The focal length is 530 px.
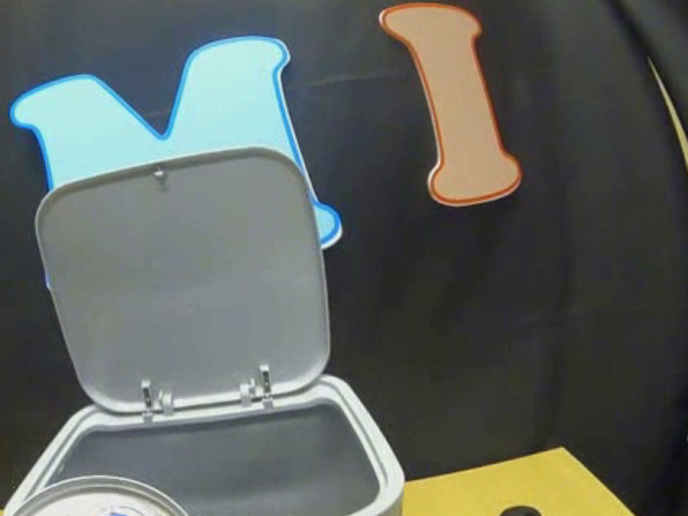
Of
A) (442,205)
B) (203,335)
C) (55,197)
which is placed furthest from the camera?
(442,205)

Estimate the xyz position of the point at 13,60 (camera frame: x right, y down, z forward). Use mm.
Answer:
(-370, -303, 510)

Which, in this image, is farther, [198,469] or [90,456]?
[198,469]

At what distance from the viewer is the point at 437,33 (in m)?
0.622

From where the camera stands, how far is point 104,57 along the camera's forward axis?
1.750 ft

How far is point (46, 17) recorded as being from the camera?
1.702ft

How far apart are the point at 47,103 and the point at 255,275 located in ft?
1.275

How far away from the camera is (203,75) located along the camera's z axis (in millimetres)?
551

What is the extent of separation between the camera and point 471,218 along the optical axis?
66.1cm

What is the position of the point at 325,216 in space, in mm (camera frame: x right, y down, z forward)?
(-19, -51, 584)

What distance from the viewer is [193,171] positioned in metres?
0.324

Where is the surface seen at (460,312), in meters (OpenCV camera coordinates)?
(0.157, 0.072, 0.669)

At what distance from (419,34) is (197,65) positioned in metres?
0.292

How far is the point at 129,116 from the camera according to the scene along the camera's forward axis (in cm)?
53.1

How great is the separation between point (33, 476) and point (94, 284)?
155 mm

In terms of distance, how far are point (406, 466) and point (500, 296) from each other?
28.7 centimetres

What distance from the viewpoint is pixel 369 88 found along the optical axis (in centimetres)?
60.3

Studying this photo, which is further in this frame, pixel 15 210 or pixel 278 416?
pixel 15 210

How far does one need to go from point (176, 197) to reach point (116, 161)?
0.258 metres

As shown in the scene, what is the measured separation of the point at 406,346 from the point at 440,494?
0.748 feet

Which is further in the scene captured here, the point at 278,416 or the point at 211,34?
the point at 211,34

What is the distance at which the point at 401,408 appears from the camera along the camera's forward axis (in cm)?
66.1

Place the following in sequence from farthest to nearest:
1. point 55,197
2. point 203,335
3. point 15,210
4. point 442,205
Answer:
1. point 442,205
2. point 15,210
3. point 203,335
4. point 55,197
